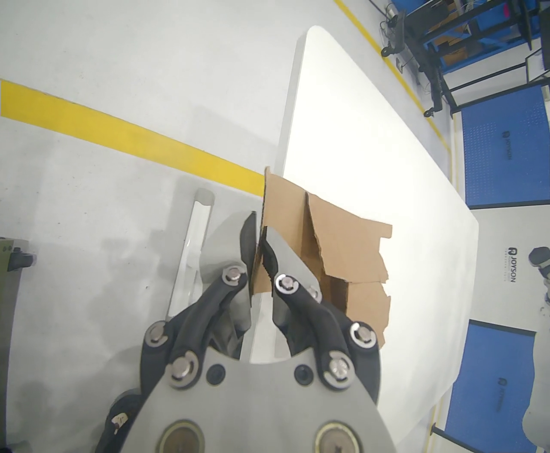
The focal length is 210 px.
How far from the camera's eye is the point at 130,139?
25.00 inches

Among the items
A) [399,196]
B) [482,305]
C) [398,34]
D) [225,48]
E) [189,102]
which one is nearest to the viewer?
[399,196]

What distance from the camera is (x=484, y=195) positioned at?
8.061ft

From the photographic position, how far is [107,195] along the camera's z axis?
598 mm

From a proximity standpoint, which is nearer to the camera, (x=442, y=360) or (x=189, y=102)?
(x=442, y=360)

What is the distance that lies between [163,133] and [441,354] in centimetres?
106.3

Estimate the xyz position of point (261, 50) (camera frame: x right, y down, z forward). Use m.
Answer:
(-0.004, -0.844, 0.929)

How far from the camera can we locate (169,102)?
2.307 feet

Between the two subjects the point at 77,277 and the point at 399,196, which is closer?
the point at 399,196

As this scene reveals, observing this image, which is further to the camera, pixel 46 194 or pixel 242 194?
pixel 242 194

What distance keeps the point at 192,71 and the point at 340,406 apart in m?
0.992

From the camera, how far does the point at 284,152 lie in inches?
7.07

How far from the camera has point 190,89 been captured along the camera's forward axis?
29.34 inches

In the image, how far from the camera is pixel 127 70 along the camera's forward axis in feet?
2.064

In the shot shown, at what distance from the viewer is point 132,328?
24.40 inches

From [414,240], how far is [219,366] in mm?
402

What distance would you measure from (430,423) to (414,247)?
3.546m

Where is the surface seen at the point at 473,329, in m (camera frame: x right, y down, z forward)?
(2.605, 1.224, 2.329)

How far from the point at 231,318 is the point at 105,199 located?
69.5 centimetres

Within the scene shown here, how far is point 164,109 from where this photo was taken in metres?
0.694

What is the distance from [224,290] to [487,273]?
11.649 ft

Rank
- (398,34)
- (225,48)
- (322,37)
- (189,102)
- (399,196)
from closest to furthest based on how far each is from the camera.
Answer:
(322,37), (399,196), (189,102), (225,48), (398,34)

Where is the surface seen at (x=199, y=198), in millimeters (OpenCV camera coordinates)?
(-229, -114, 738)
